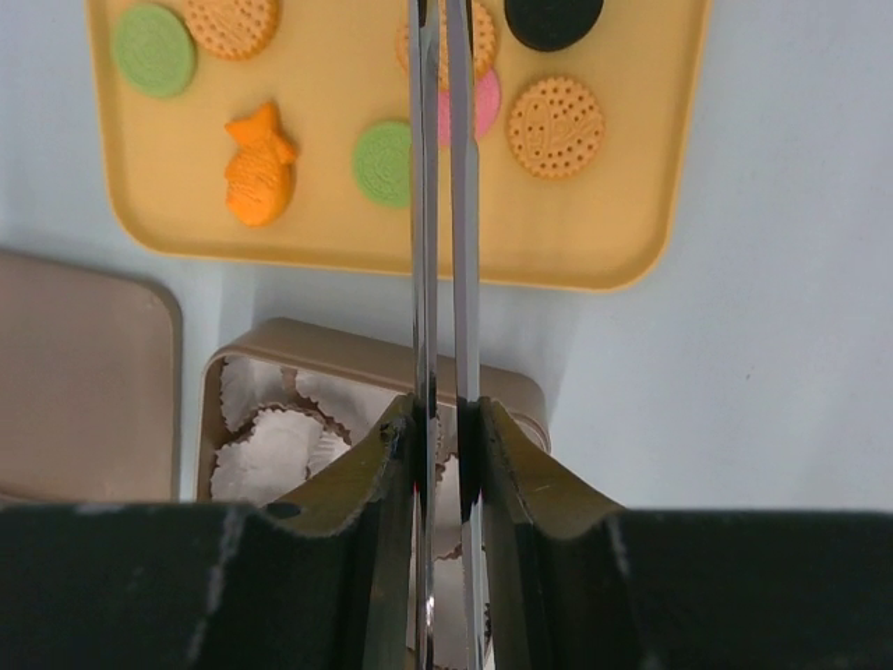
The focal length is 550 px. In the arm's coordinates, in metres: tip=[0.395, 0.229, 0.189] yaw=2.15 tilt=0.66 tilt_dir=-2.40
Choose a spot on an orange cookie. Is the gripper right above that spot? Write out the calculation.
Orange cookie: pixel (556, 122)
Going straight down, the gripper lands at: (487, 298)
Gap right in the picture ≈ 0.033 m
Gap up in the picture ≈ 0.091 m
Picture right, in the arm's axes = (cos(yaw), sin(yaw)) = (cos(2.15), sin(2.15)) = (-0.547, 0.837)
Picture up, in the arm's axes = (-sin(yaw), cos(yaw)) = (-0.837, -0.547)
Move = gap right × picture right + gap up × picture up = 0.033 × (-0.547, 0.837) + 0.091 × (-0.837, -0.547) = (-0.094, -0.022) m
Goal = tip + move = (0.395, 0.229) + (-0.094, -0.022) = (0.301, 0.207) m
Length of the move = √((-0.094)² + (-0.022)²) = 0.097 m
Lined up (within 0.02 m)? 0.097 ≥ 0.02, so no
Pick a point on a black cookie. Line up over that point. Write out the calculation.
Black cookie: pixel (544, 24)
Going straight down, the gripper lands at: (487, 298)
Gap right in the picture ≈ 0.027 m
Gap up in the picture ≈ 0.134 m
Picture right, in the arm's axes = (cos(yaw), sin(yaw)) = (cos(2.15), sin(2.15)) = (-0.547, 0.837)
Picture up, in the arm's axes = (-sin(yaw), cos(yaw)) = (-0.837, -0.547)
Move = gap right × picture right + gap up × picture up = 0.027 × (-0.547, 0.837) + 0.134 × (-0.837, -0.547) = (-0.127, -0.051) m
Goal = tip + move = (0.395, 0.229) + (-0.127, -0.051) = (0.268, 0.178) m
Length of the move = √((-0.127)² + (-0.051)²) = 0.137 m
Lined up already (within 0.02 m)? 0.137 ≥ 0.02, so no
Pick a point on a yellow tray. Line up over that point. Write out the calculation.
Yellow tray: pixel (588, 231)
Going straight down, the gripper lands at: (487, 298)
Gap right in the picture ≈ 0.053 m
Gap up in the picture ≈ 0.038 m
Picture right, in the arm's axes = (cos(yaw), sin(yaw)) = (cos(2.15), sin(2.15)) = (-0.547, 0.837)
Picture up, in the arm's axes = (-sin(yaw), cos(yaw)) = (-0.837, -0.547)
Move = gap right × picture right + gap up × picture up = 0.053 × (-0.547, 0.837) + 0.038 × (-0.837, -0.547) = (-0.061, 0.024) m
Goal = tip + move = (0.395, 0.229) + (-0.061, 0.024) = (0.334, 0.253) m
Length of the move = √((-0.061)² + 0.024²) = 0.066 m
Lined up already (within 0.02 m)? 0.066 ≥ 0.02, so no
